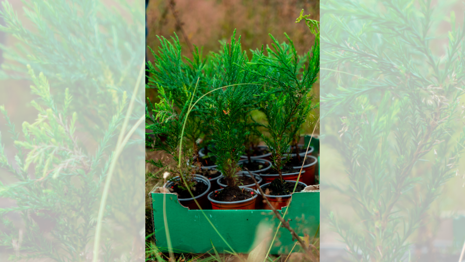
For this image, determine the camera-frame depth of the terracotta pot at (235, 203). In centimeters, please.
Depth: 69.4 centimetres.
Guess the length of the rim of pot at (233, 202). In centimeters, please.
Best guess, 11.6 centimetres.
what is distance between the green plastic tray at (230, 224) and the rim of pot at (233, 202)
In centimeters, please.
Roughly 5.3 centimetres in a straight line.
